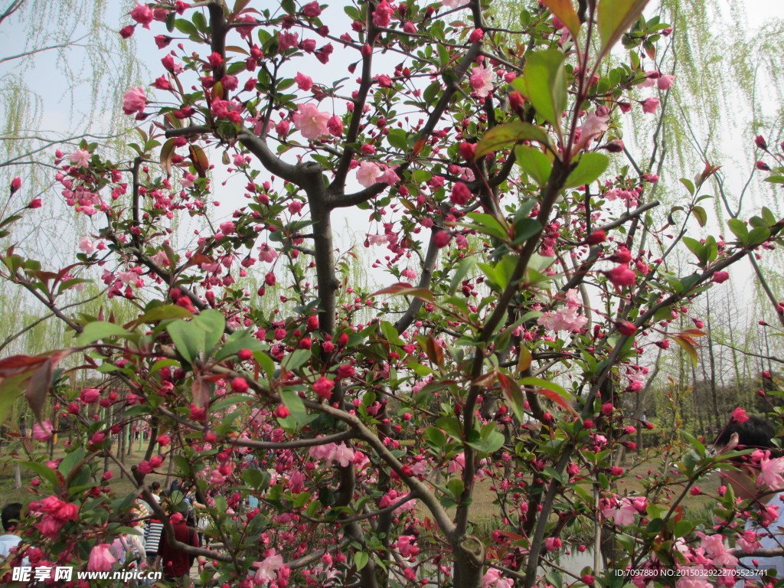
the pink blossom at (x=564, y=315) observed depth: 61cm.
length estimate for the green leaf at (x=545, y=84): 5cm.
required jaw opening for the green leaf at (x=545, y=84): 3cm.
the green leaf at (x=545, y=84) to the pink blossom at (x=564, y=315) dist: 36cm.
